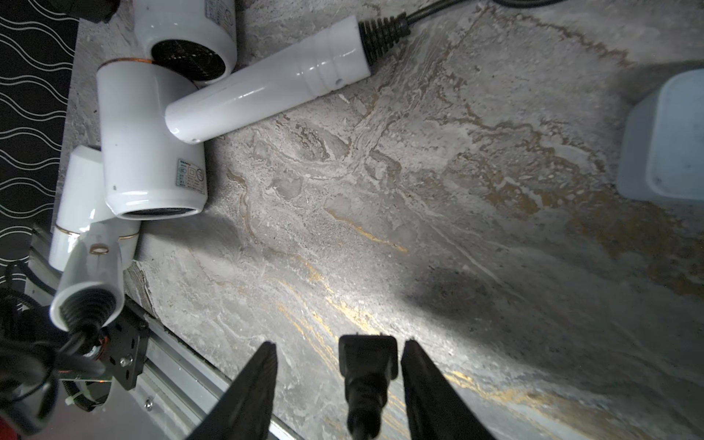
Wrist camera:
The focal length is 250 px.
<question>Please give the three-axis offset from the jaws to the black plug near (367, 353). I need it in centimeters. Roughly is fine. Answer in a sentence.</question>
<answer>I'd say 1 centimeter right, 1 centimeter up and 1 centimeter back.</answer>
